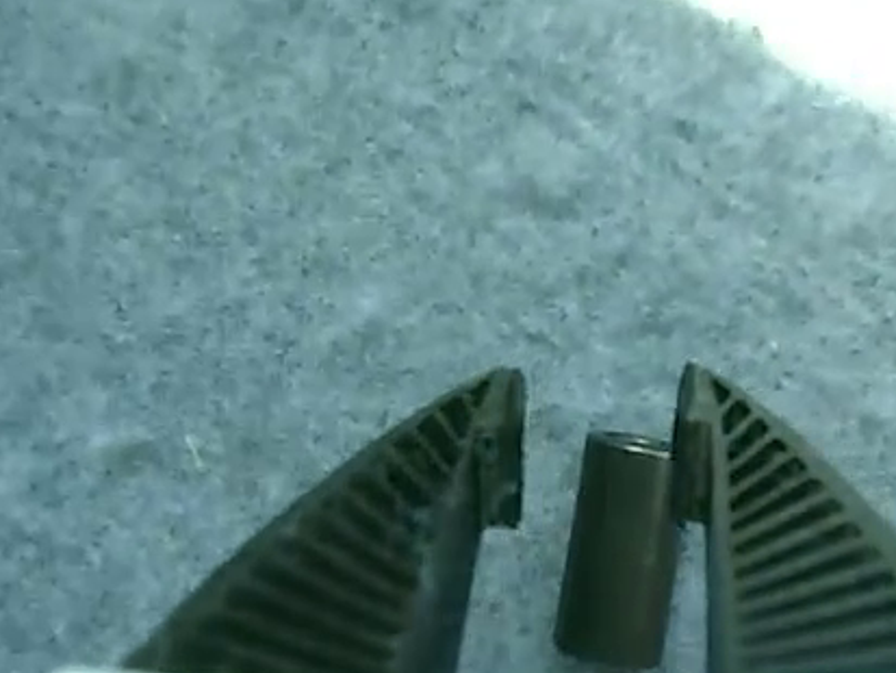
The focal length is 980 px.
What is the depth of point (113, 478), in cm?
18.6
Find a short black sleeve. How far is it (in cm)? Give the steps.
Location: (615, 541)
Endpoints: (604, 665), (642, 436)
Size in pixels = sqrt((642 - 604)^2 + (665 - 436)^2) = 232 px
Actual size: about 3.5 cm
Distance = focal length * actual size / size in pixels = 980 * 3.5 / 232 = 14.8 cm
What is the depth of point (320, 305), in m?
0.182
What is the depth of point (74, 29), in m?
0.200
